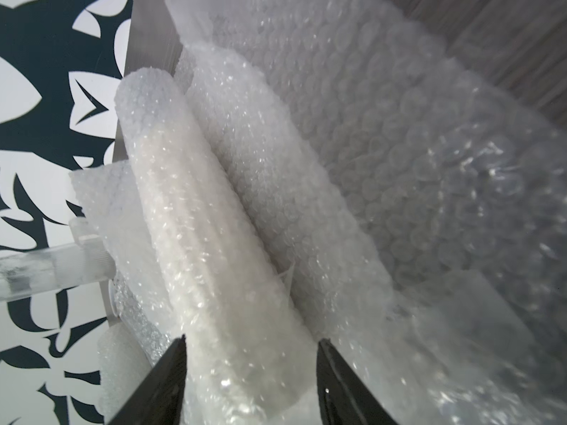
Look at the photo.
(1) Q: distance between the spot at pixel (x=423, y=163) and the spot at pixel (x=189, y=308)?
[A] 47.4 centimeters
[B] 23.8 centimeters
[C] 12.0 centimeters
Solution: [C] 12.0 centimeters
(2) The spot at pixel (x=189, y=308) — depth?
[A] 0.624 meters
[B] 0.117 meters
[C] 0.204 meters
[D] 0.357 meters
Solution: [B] 0.117 meters
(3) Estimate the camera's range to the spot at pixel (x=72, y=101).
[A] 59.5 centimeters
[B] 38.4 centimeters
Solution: [B] 38.4 centimeters
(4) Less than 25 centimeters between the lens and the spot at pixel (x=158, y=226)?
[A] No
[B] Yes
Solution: [B] Yes
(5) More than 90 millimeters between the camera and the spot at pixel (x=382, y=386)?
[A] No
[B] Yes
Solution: [B] Yes
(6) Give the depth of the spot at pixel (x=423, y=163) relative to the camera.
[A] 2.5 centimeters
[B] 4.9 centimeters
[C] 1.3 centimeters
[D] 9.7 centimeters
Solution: [D] 9.7 centimeters
